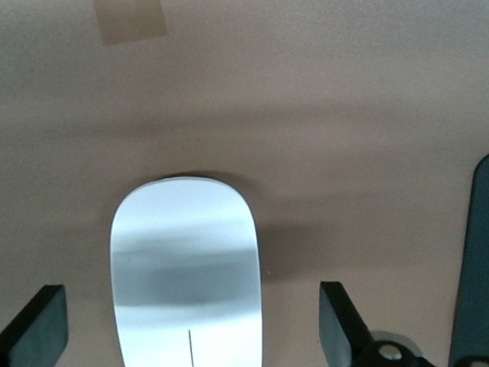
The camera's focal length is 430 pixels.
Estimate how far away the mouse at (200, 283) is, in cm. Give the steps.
True size: about 5.9 cm
Edges: (112, 283), (259, 283)
Size in the image = 259 - 112 = 147 px
Depth = focal length * true size / size in the image = 430 * 5.9 / 147 = 17.3 cm
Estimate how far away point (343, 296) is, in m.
0.136
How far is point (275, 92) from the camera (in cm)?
16.6
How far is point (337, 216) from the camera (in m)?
0.182
